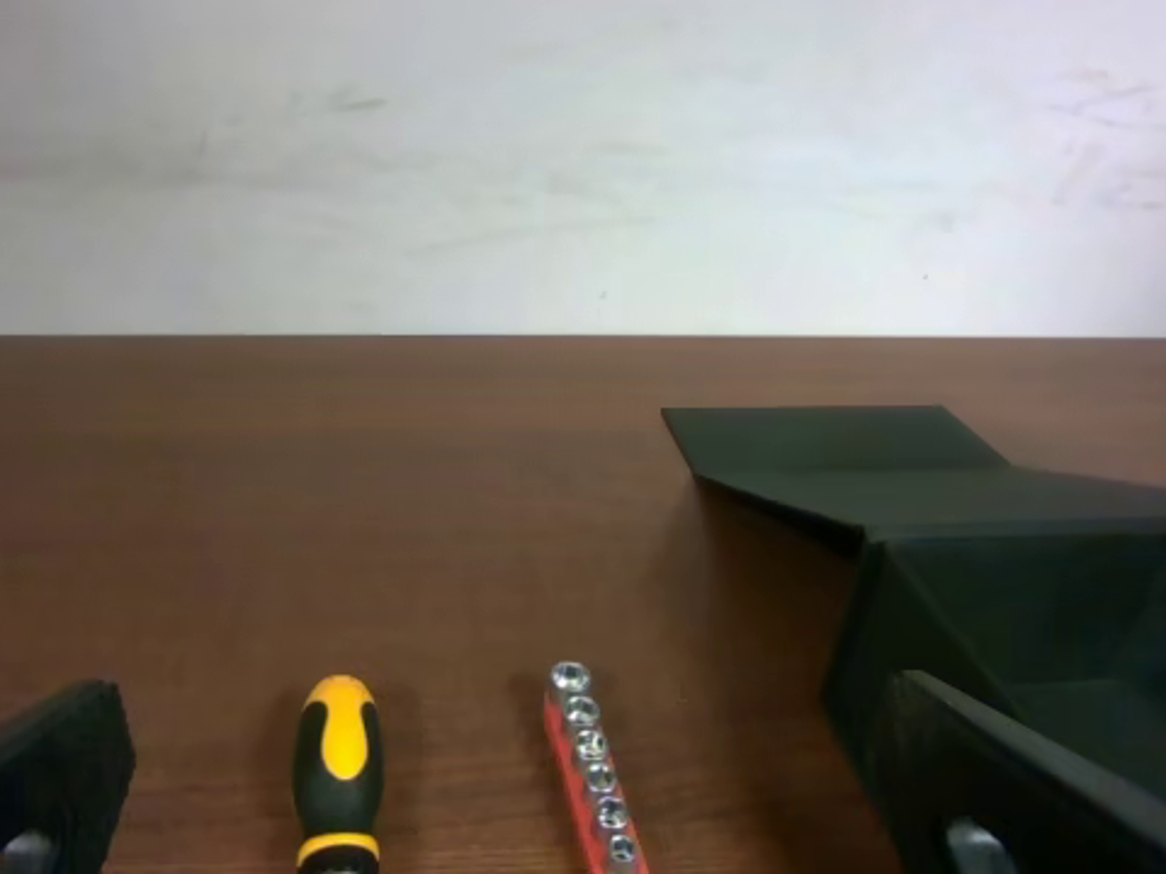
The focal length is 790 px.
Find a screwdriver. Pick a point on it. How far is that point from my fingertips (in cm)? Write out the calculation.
Where the fingertips would meet: at (499, 718), depth ≈ 9.5 cm
Screwdriver: at (336, 775), depth ≈ 24.6 cm
Ahead = object depth − fingertip depth = 24.6 − 9.5 = 15.1 cm
Right of the fingertips ≈ -5.3 cm
Down from the fingertips ≈ 7.2 cm
Total distance = √(ahead² + right² + down²) = √(15.1² + (-5.3)² + 7.2²) = 17.5 cm
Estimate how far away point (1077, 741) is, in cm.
30.4
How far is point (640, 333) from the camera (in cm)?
63.7
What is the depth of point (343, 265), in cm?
58.3
